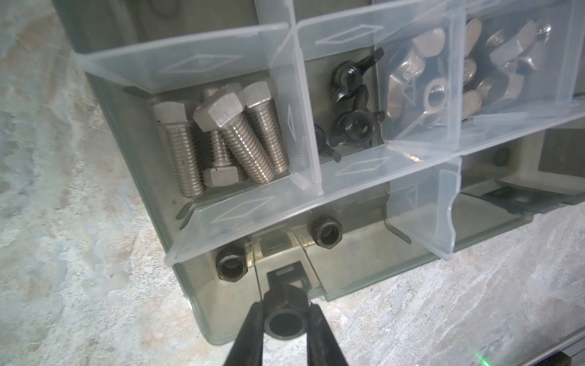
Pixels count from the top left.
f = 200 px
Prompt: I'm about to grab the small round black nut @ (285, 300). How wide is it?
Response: 1.9cm

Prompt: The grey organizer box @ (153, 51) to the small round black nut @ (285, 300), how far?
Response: 10.4cm

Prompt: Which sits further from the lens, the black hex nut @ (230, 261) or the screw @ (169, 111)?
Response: The black hex nut

